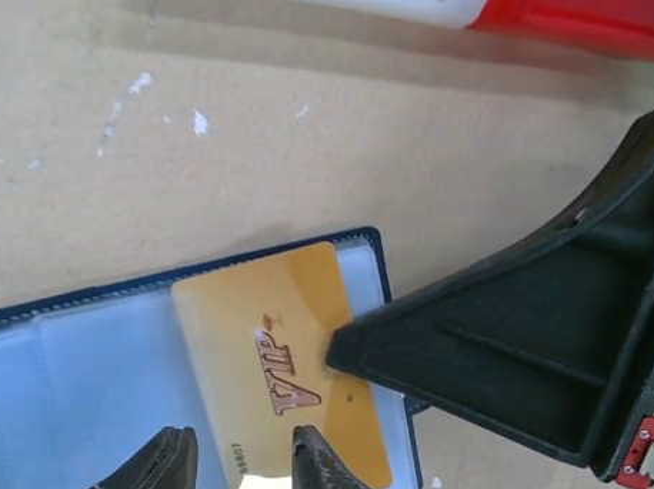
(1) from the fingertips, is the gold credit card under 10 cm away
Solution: Yes.
